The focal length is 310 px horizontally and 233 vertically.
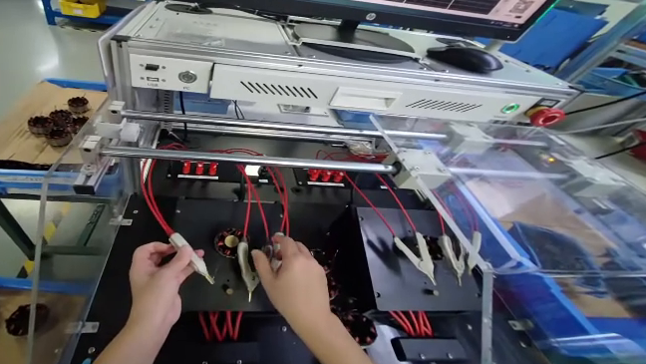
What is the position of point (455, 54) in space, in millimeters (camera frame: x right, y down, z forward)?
(200, -260, 504)

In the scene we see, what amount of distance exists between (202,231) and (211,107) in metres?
0.623

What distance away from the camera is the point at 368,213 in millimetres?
609

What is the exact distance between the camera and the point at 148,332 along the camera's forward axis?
0.322 meters

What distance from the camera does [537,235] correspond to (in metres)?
0.774

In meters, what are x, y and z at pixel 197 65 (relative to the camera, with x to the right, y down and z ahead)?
(-0.153, -0.192, 0.344)

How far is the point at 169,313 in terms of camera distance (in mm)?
350

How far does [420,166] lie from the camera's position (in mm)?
415

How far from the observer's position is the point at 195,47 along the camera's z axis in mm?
334

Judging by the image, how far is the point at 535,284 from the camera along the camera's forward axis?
2.200ft

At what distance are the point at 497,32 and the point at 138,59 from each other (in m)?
0.547

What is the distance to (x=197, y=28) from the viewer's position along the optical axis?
1.260 ft

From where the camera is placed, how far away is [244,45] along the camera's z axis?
372 millimetres

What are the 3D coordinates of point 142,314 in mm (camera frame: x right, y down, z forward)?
(-186, 182, 330)

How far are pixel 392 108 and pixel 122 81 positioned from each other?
383 mm

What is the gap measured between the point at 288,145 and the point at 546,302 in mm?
608

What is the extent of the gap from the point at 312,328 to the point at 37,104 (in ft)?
3.347

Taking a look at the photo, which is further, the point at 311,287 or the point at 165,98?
the point at 165,98

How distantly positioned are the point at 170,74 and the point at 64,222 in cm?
127.5
